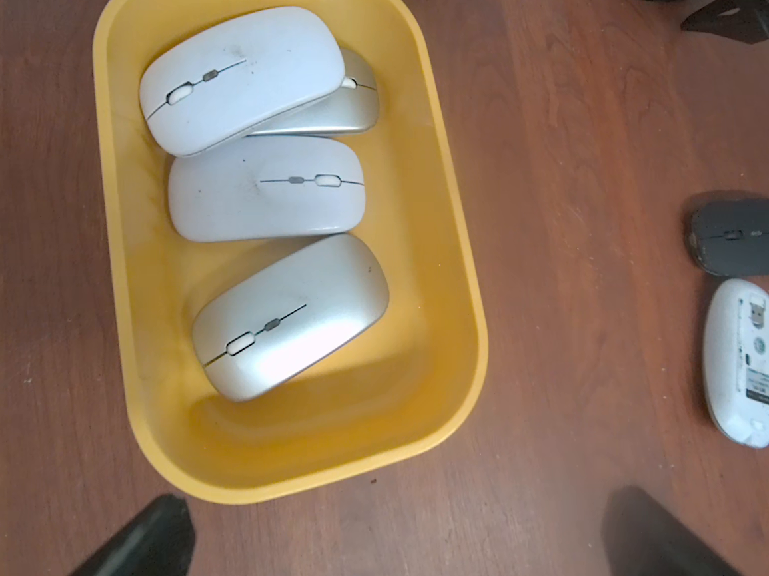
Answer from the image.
What would a ruler say the white mouse at [260, 65] is, lengthwise in cm?
Approx. 10.8 centimeters.
What would a ruler say the silver mouse at [313, 301] is, lengthwise in cm?
Approx. 10.8 centimeters.
What's the actual width across the white mouse at [260, 65] in cm?
Approx. 5.5 centimeters.
For the silver mouse at [313, 301], is its width over 10 centimeters?
Nope.
From the camera's point of view, is the storage box at [388, 395] or the black mouse at [744, 234] farther away?
The black mouse.
Where along the depth axis is the white mouse at [260, 65], counting from the camera in cm?
Approx. 23.9 centimeters.
Quick check: how far is the black mouse at [744, 234] from the silver mouse at [313, 301] in cm?
Approx. 33.7 centimeters.
